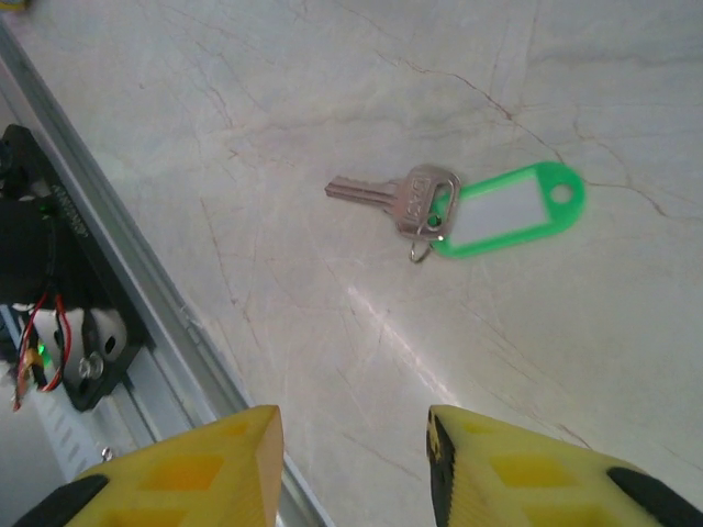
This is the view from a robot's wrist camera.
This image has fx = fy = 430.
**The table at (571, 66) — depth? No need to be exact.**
Approx. 13 cm

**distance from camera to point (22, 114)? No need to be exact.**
Approx. 30 cm

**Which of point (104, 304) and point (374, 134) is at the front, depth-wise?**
Point (374, 134)

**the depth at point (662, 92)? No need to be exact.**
Approx. 12 cm

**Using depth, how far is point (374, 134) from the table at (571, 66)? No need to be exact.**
Approx. 7 cm

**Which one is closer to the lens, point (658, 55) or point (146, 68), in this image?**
Point (658, 55)

